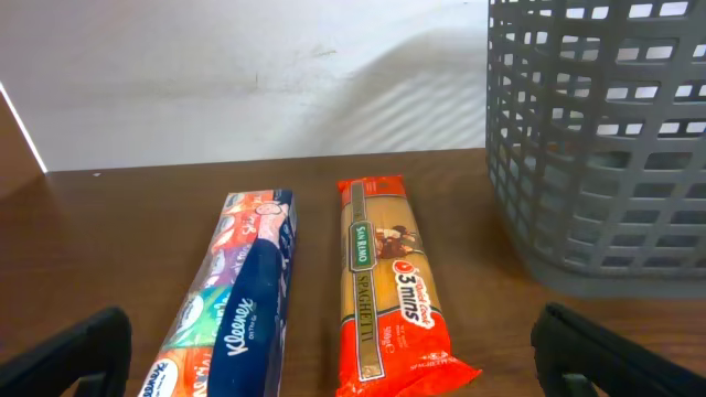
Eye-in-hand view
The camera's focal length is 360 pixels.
| direct distance the Kleenex pack at x=238, y=298–the orange spaghetti packet at x=393, y=298 | 11.8 cm |
| the Kleenex pack at x=238, y=298 z-depth | 25.4 cm |
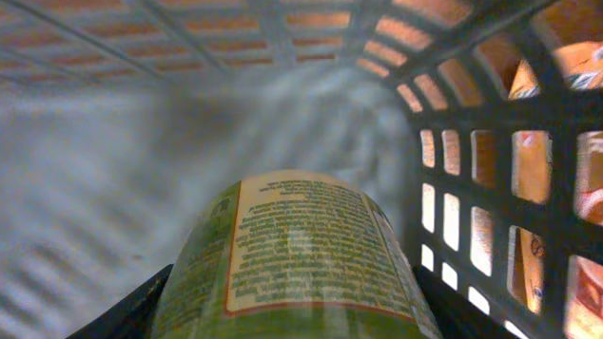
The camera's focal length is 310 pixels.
| direct distance the rounded green-labelled packet at x=294, y=254–the spot at pixel x=484, y=138 | 9.0 cm |
| the spot at pixel x=105, y=263 z-depth | 20.5 cm |
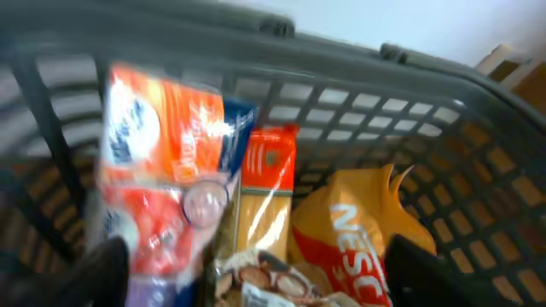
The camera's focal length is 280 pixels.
| direct distance the container at x=341, y=51–the spot at pixel x=135, y=154 | 15.0 cm |
| the spot at pixel x=374, y=260 z-depth | 21.7 cm |
